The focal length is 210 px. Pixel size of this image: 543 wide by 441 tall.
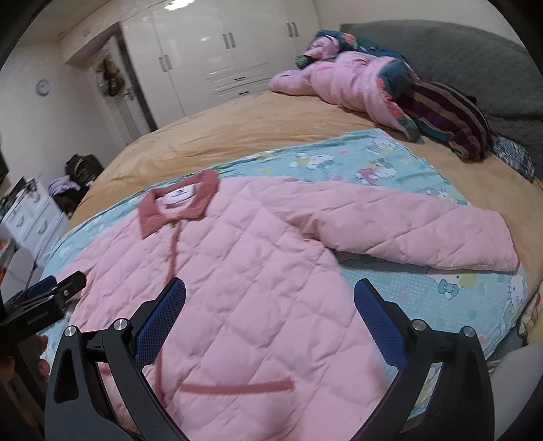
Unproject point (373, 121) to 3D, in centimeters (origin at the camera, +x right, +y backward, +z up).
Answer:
(40.3, -66.9, 39.6)

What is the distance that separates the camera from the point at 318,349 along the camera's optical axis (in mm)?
185

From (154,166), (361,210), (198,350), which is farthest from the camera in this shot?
(154,166)

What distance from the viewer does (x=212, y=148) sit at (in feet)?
2.41

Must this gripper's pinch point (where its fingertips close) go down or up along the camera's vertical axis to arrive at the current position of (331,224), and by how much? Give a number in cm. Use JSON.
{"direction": "up", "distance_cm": 3.5}

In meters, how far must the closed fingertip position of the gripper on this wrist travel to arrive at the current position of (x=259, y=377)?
0.14

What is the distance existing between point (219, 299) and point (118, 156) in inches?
62.07

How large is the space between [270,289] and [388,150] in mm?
503

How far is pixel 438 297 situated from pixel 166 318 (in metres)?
0.32

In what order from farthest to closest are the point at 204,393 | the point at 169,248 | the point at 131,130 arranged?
1. the point at 131,130
2. the point at 169,248
3. the point at 204,393

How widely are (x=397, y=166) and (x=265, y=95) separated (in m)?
1.32

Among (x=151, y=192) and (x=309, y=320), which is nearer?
(x=309, y=320)

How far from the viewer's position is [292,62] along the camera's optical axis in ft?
6.78

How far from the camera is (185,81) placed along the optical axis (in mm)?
1952

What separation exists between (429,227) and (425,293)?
0.361 feet

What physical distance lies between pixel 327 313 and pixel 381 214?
0.18 m

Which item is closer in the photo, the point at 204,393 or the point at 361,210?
the point at 204,393

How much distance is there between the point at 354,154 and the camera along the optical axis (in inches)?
20.33

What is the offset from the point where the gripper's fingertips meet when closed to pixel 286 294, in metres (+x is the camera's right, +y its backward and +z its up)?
(0.020, -0.120, -0.054)

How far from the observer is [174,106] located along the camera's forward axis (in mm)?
2130

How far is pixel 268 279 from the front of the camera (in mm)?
276

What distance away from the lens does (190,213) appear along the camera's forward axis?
429 millimetres

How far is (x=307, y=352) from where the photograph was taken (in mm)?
186

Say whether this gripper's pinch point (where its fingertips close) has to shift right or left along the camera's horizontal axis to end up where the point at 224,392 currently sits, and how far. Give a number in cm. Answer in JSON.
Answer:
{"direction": "left", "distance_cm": 5.2}

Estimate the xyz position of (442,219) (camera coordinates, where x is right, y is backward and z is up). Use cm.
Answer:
(30.2, -27.4, 0.6)

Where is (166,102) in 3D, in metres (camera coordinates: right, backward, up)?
(-1.305, -2.064, 1.509)
